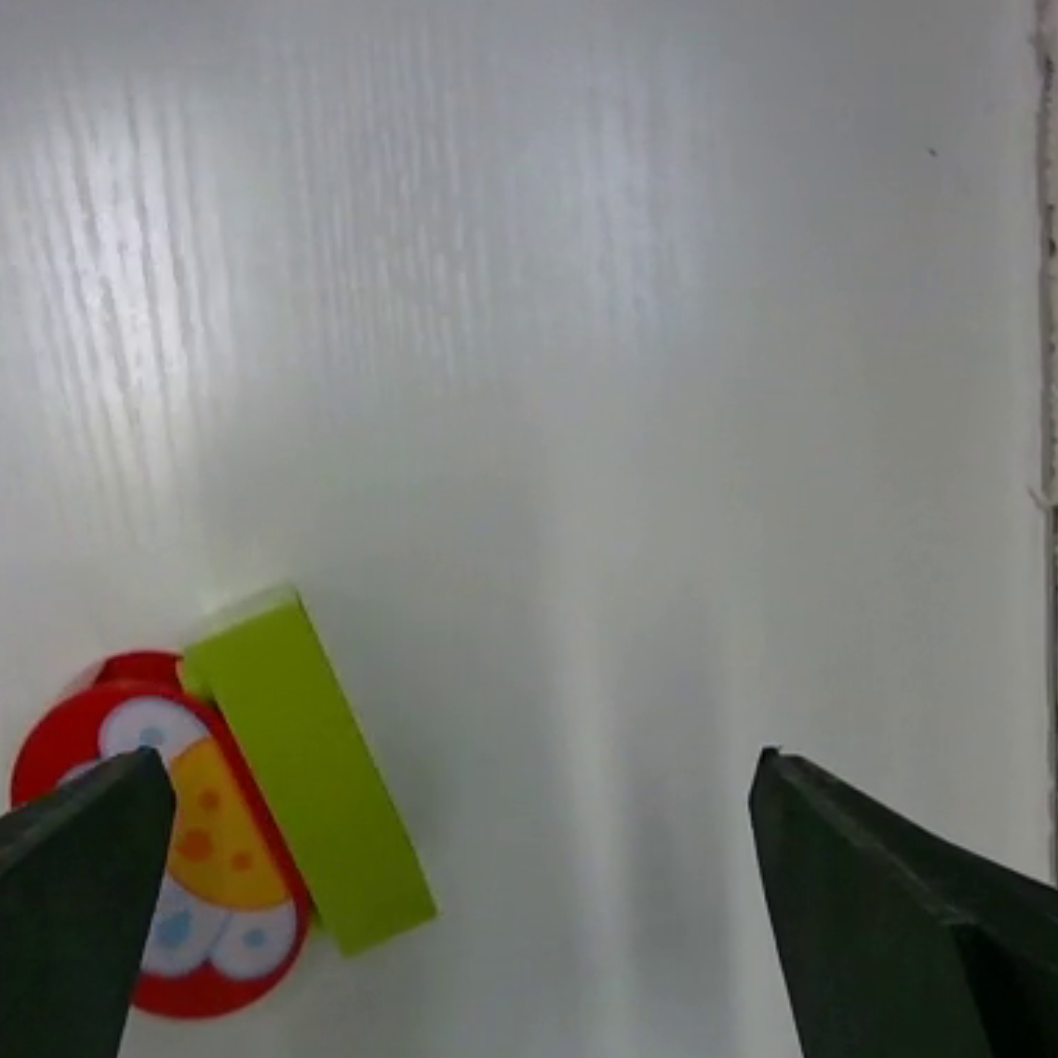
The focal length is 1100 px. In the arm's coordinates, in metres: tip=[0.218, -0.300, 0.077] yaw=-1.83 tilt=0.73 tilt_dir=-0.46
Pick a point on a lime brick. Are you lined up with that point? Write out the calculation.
Lime brick: at (308, 771)
Where the gripper would land if lowered straight down: (409, 683)
Gap right in the image ≈ -0.020 m
Gap up in the image ≈ -0.009 m
Image right, in the arm's axes = (cos(yaw), sin(yaw)) = (cos(-1.83), sin(-1.83)) = (-0.256, -0.967)
Image up, in the arm's axes = (-sin(yaw), cos(yaw)) = (0.967, -0.256)
Move = gap right · image right + gap up · image up = -0.020 · (-0.256, -0.967) + (-0.009) · (0.967, -0.256) = (-0.004, 0.022) m
New position = tip + move = (0.218, -0.300) + (-0.004, 0.022) = (0.214, -0.278) m
Distance to move = √((-0.004)² + 0.022²) = 0.022 m
Lined up (within 0.02 m)? 0.022 ≥ 0.02, so no
